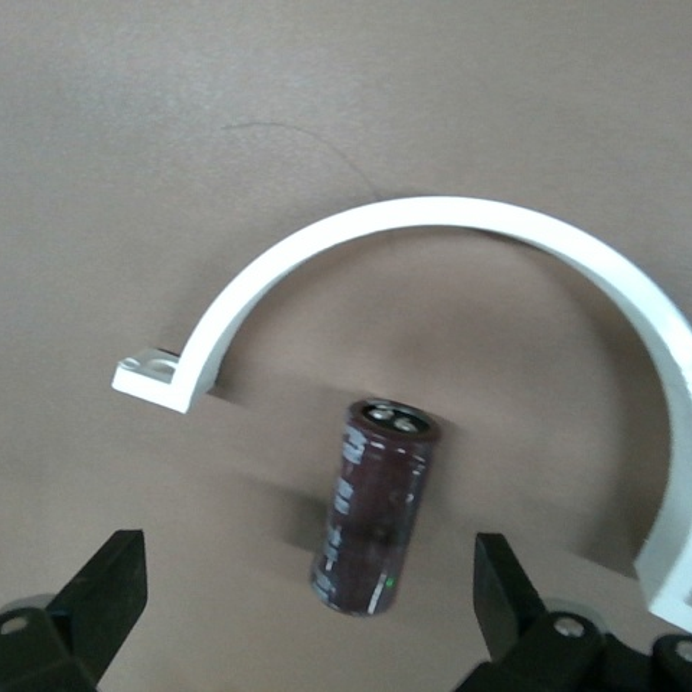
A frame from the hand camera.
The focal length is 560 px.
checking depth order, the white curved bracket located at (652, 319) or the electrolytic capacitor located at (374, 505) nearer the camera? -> The white curved bracket.
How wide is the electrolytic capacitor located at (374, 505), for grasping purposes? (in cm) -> 2.6 centimetres.
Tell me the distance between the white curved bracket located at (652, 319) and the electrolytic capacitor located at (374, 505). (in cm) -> 9.1 centimetres.
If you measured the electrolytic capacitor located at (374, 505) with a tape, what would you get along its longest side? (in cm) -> 6.7 centimetres.
